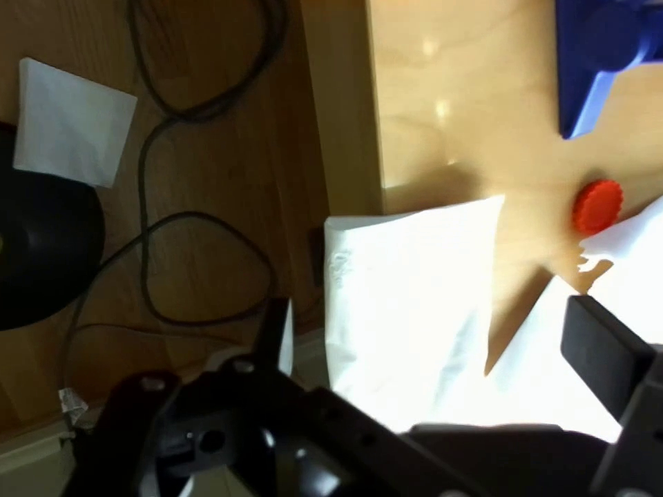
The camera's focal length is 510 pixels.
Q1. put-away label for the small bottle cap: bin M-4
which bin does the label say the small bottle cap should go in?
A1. bin M-4

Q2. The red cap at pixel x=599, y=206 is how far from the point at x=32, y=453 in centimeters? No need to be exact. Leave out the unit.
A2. 105

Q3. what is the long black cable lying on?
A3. the wooden floor

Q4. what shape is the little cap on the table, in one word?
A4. round

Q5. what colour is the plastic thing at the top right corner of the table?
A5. it's blue.

